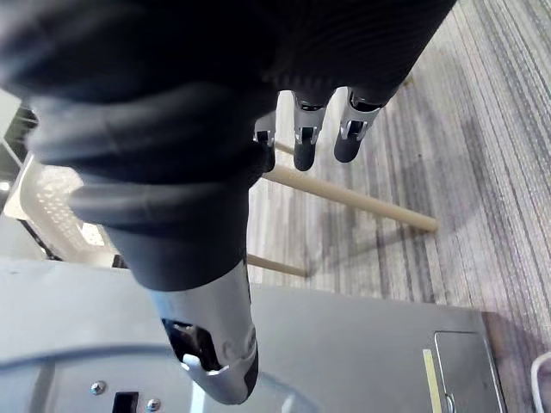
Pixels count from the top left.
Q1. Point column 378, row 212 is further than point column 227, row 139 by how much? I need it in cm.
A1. 40.4 cm

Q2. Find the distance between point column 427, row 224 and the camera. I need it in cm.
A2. 45.8 cm

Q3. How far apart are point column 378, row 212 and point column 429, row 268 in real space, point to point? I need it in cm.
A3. 12.9 cm

